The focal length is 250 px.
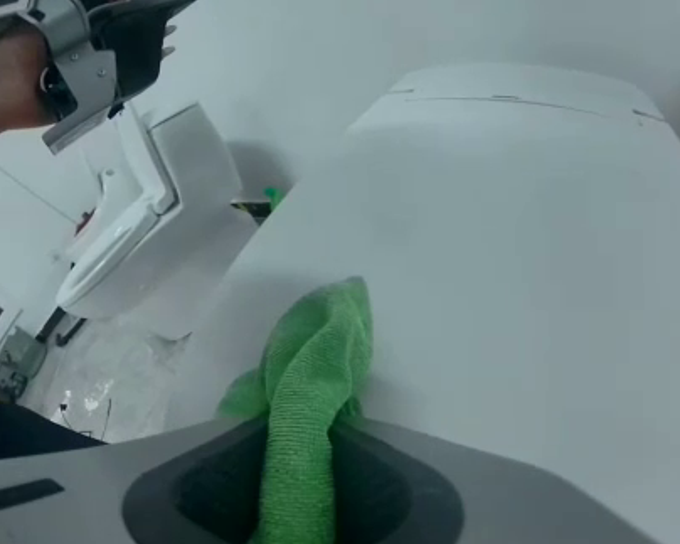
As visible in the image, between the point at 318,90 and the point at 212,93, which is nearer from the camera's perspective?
the point at 318,90

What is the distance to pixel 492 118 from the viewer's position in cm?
24.8

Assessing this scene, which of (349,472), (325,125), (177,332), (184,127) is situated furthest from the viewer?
(177,332)

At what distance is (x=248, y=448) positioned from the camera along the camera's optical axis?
0.075 metres

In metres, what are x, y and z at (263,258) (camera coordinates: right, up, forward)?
(-0.066, 0.012, 0.215)

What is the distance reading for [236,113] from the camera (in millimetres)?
832

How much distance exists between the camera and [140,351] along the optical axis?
2.955 feet

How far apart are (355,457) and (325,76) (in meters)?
0.807

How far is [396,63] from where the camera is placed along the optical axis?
1.700 ft

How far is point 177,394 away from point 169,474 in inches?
5.40

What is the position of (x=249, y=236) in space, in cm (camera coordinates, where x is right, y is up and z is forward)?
(-34.6, 14.0, 94.5)

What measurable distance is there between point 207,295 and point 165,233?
314mm

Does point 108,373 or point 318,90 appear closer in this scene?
point 318,90

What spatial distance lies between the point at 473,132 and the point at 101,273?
879mm

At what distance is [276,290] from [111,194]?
65.98 inches

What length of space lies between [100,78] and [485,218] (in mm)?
284

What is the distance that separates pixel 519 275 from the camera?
0.456 feet

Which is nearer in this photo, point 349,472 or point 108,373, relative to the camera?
point 349,472

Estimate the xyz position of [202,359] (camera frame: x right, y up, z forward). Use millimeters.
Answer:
(-101, -66, 167)

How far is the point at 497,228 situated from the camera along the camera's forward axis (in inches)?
6.43

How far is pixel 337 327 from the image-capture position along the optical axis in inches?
4.36

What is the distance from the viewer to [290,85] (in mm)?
670

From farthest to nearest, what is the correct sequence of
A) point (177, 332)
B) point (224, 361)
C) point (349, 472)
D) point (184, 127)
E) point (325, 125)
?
point (177, 332)
point (325, 125)
point (184, 127)
point (224, 361)
point (349, 472)
